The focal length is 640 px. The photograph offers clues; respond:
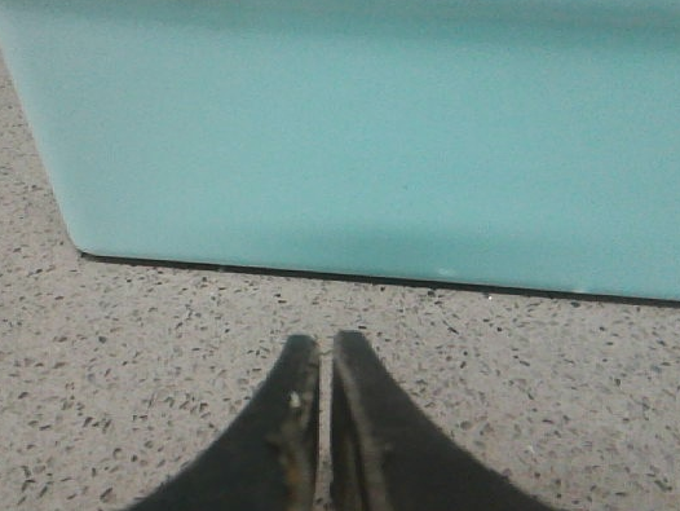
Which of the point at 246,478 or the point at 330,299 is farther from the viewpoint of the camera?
the point at 330,299

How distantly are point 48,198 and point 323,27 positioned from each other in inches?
5.59

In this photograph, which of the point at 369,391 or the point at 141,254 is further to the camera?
the point at 141,254

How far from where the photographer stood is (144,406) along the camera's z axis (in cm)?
16.6

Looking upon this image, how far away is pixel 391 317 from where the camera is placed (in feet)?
0.65

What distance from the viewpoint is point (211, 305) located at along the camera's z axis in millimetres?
197

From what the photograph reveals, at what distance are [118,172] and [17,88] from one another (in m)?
0.03

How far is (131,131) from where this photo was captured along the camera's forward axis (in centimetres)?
17.2

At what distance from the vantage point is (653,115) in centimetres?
16.2

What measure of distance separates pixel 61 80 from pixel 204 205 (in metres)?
0.05

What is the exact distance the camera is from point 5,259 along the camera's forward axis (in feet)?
0.69

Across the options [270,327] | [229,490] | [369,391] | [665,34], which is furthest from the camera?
[270,327]

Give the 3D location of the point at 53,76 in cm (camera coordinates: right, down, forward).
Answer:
(-7.4, -4.6, 16.2)

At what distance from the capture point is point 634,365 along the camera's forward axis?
187mm

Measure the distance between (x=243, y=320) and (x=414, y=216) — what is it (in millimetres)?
60

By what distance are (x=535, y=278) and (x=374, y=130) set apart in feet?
0.24

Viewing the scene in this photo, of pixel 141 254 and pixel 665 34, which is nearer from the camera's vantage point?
pixel 665 34

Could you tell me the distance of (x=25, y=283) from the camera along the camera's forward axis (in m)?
0.20

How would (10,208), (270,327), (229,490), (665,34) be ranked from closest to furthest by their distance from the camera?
(229,490), (665,34), (270,327), (10,208)

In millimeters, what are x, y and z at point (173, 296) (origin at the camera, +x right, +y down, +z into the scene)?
(-52, 13, 199)

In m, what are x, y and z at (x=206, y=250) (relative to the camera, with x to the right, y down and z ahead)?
(-0.042, -0.002, 0.201)

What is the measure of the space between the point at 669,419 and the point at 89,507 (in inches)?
5.73

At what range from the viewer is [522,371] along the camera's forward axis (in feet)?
0.60
